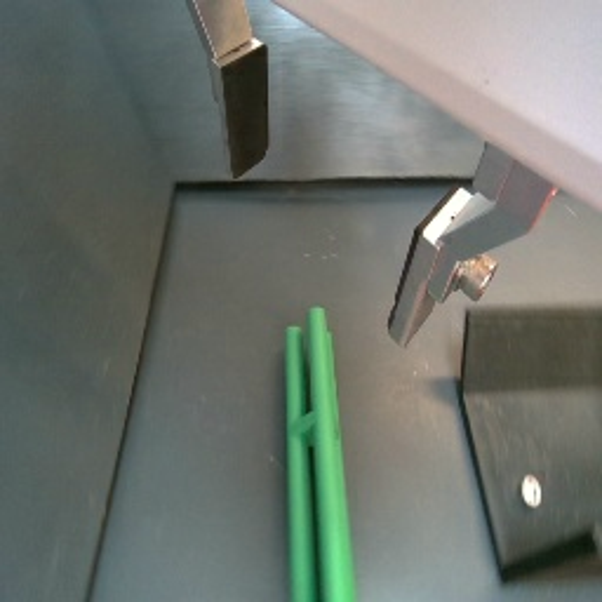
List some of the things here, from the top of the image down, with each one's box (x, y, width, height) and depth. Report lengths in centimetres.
- green plastic rod: [308, 308, 47, 294], 15.8 cm
- green plastic rod: [285, 327, 32, 275], 20.2 cm

